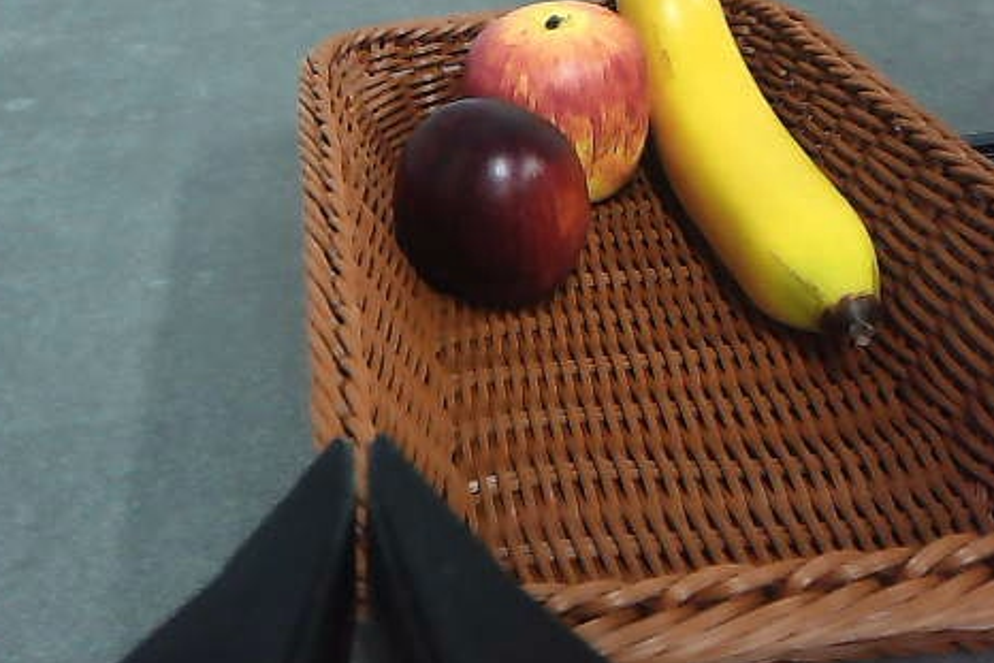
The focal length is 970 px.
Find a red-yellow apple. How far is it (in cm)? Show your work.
Position in the image: (572, 84)
Edges: (498, 17), (645, 141)
Size in pixels = sqrt((645 - 498)^2 + (141 - 17)^2) = 192 px
Actual size ≈ 7.1 cm
Distance = focal length * actual size / size in pixels = 970 * 7.1 / 192 = 35.9 cm
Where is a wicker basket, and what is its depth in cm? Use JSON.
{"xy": [687, 465], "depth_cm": 26.2}
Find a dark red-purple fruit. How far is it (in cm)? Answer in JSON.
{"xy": [491, 203], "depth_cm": 29.6}
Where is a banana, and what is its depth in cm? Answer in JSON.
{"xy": [732, 126], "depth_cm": 33.2}
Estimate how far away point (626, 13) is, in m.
0.37
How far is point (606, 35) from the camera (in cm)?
34.4
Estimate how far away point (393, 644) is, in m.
0.10
